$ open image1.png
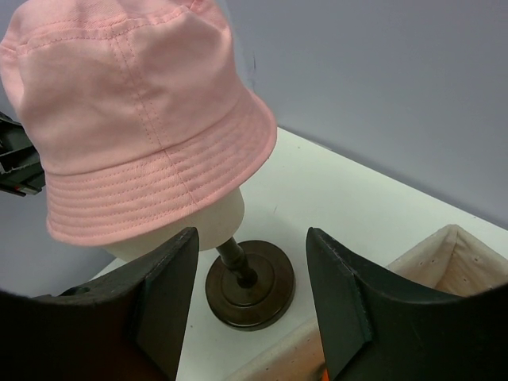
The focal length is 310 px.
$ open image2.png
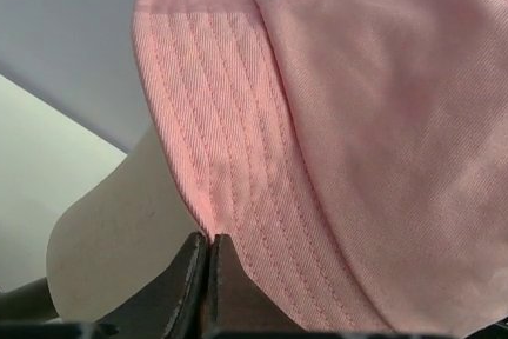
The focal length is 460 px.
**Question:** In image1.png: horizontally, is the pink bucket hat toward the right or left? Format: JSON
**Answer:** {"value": "left"}

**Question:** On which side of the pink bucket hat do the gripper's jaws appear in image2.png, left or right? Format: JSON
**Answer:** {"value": "left"}

